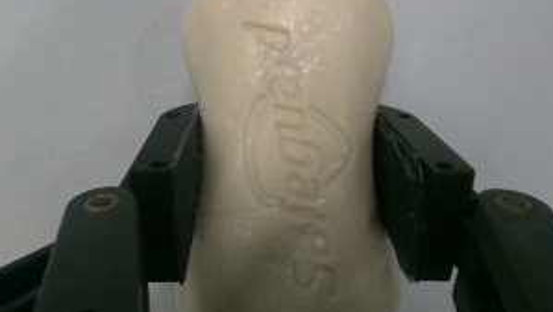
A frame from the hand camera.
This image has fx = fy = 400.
Seen from the camera, which is farther off, the surface at (219, 288) or the surface at (54, 202)? The surface at (54, 202) sits farther back.
how far is the surface at (198, 277) from the surface at (56, 172) in real life Straight line: 6.3cm.
depth from camera for the surface at (189, 224) It's about 8.5cm away.
What is the distance between the surface at (54, 202) and the surface at (494, 300), measured point to point? They're about 11.5cm apart.
How much more depth does the surface at (198, 277) have than the surface at (104, 224)? That's about 2.2cm.
What's the depth of the surface at (494, 300) in this frame? Its depth is about 6.7cm.
How far does the camera sit from the surface at (56, 172)? The camera is 11.9cm from the surface at (56, 172).
